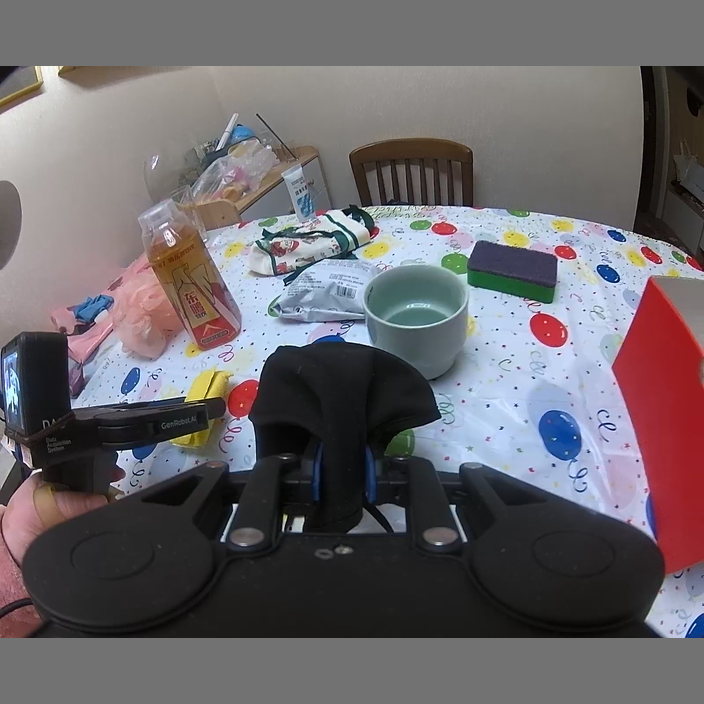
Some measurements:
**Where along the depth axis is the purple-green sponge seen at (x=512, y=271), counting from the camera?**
~31.0 cm

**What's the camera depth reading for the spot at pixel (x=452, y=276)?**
~25.0 cm

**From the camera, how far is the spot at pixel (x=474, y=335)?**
~29.8 cm

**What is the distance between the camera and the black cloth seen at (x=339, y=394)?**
~13.6 cm

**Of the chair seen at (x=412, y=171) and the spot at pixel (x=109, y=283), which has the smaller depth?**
The spot at pixel (x=109, y=283)

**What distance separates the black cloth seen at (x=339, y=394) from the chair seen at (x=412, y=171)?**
~113.5 cm

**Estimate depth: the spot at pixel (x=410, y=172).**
~99.6 cm

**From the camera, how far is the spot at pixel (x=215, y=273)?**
~33.6 cm

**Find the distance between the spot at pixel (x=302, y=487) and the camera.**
~9.9 cm

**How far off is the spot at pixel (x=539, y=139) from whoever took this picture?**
~75.4 cm

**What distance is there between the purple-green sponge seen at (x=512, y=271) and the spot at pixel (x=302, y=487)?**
~31.8 cm

